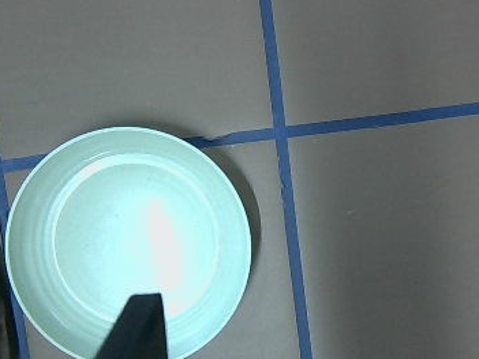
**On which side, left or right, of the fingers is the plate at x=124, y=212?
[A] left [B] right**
[A]

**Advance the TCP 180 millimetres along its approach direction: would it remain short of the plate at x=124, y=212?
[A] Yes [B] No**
[A]

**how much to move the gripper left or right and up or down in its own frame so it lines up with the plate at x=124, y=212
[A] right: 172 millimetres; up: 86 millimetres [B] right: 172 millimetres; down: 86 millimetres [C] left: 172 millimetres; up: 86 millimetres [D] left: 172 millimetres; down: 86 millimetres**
[D]

